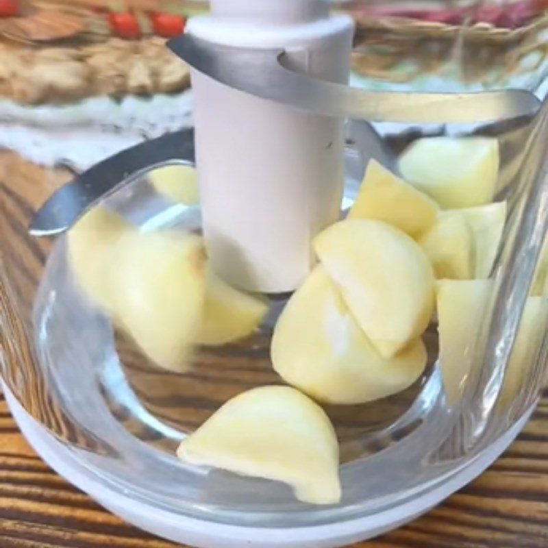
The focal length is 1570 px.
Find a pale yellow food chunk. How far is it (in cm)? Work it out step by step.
Position in the image: (272, 442)
Endpoints: (202, 425), (338, 459)
Apparent size = sqrt((338 - 202)^2 + (459 - 425)^2) = 140 px
Actual size: about 3.6 cm
Distance = focal length * actual size / apparent size = 1570 * 3.6 / 140 = 40.4 cm
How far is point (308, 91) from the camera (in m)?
0.382
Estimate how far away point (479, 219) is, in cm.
43.5
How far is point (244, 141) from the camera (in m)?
0.406
